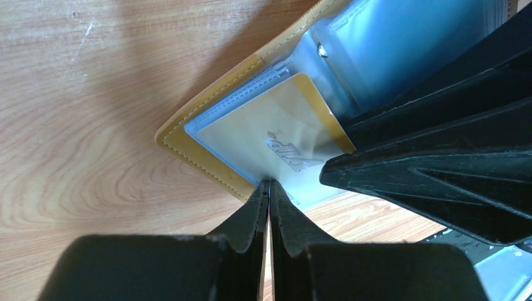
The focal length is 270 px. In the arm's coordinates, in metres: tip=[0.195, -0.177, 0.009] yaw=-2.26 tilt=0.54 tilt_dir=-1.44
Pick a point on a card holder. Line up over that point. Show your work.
Card holder: pixel (329, 48)
Spot straight below the gripper: (264, 178)
Offset right in the image: about 0.014 m
Offset up in the image: about 0.074 m
Image right, in the arm's axes = (cos(yaw), sin(yaw)) = (cos(-2.26), sin(-2.26)) = (-0.636, -0.772)
Image up, in the arm's axes = (-sin(yaw), cos(yaw)) = (0.772, -0.636)
Move = offset right * image right + offset up * image up = 0.014 * (-0.636, -0.772) + 0.074 * (0.772, -0.636) = (0.048, -0.058) m
Goal = tip + move = (0.195, -0.177) + (0.048, -0.058) = (0.243, -0.235) m
Length of the move = sqrt(0.048^2 + (-0.058)^2) = 0.075 m
Lined up before the move (within 0.02 m)? 0.075 >= 0.02, so no
